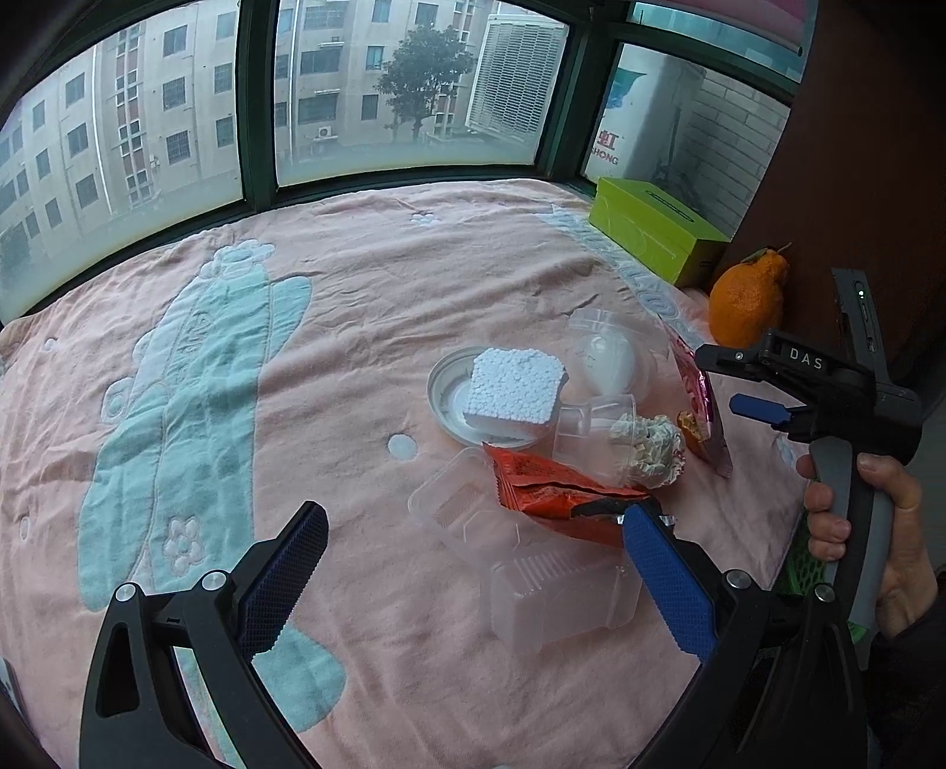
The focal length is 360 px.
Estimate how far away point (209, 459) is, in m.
0.205
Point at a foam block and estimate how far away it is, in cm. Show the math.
Position in the image: (517, 385)
Opposite edges: (471, 383), (557, 401)
Apparent span = sqrt((557 - 471)^2 + (401 - 383)^2) = 88 px
True span ≈ 5.9 cm
Depth = focal length * true span / apparent span = 360 * 5.9 / 88 = 24.1 cm
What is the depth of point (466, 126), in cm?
55.4
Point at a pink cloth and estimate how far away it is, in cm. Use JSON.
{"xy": [405, 289], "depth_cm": 34.7}
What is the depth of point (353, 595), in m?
0.174
